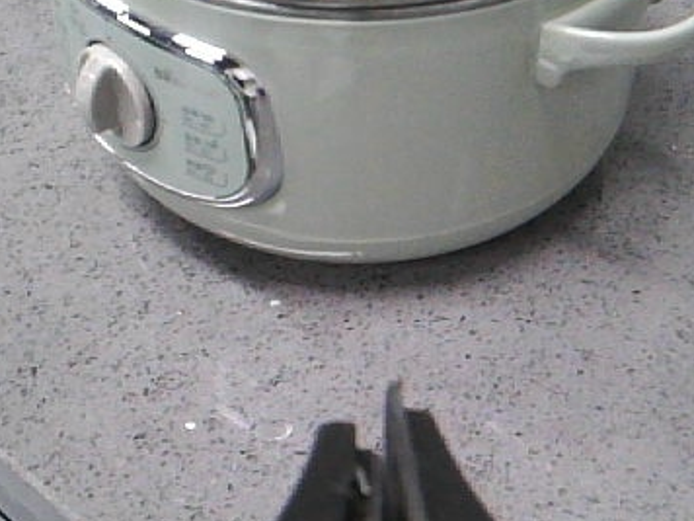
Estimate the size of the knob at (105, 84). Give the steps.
Physical size ≈ 3.9 cm
Edge pixels: (87, 47), (137, 146)
Size in pixels = √((137 - 87)² + (146 - 47)²) = 111 px
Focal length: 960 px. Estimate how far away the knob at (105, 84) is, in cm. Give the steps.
Depth = focal length × physical size / size in pixels = 960 × 3.9 / 111 = 33.7 cm
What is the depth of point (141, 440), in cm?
34.8
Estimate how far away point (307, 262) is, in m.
0.406
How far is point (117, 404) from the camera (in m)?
0.359
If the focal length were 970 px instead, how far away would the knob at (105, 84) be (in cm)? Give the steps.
Depth = focal length × physical size / size in pixels = 970 × 3.9 / 111 = 34.1 cm
